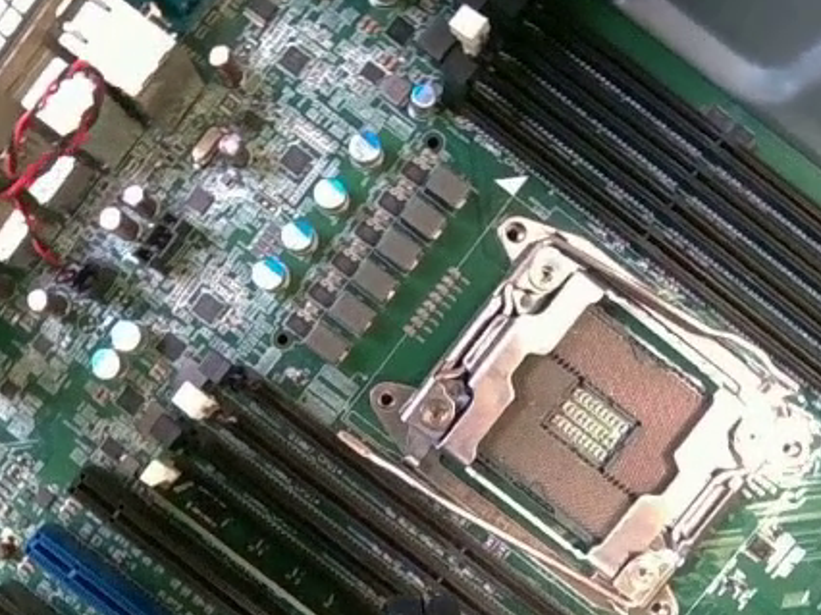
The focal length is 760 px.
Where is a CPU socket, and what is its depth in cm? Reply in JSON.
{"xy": [586, 413], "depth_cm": 20.3}
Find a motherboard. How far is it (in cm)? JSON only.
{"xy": [359, 347], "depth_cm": 20.5}
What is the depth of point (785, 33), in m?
0.172
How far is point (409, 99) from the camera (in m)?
0.201
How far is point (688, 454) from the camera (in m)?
0.198
